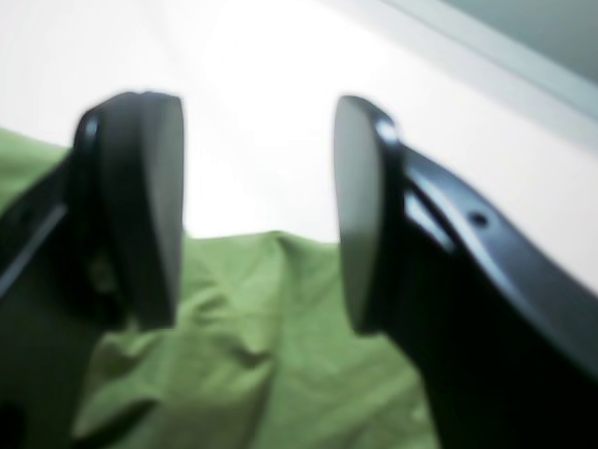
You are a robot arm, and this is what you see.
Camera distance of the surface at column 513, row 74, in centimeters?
about 60.2 cm
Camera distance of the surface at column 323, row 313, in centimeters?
about 34.4 cm
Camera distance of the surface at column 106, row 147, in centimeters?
about 8.5 cm
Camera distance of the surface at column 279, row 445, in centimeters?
about 29.3 cm
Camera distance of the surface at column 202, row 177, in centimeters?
about 40.7 cm
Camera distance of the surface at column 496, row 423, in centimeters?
about 7.4 cm
